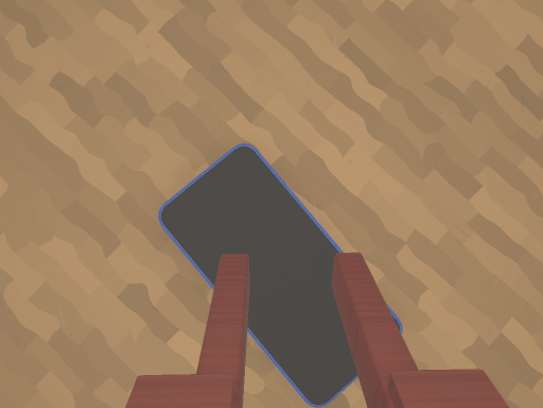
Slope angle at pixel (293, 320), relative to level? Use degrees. 0
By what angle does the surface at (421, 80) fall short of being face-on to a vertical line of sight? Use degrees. 0
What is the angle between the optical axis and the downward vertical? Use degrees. 4
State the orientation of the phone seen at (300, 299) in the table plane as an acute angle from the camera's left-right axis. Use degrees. 50
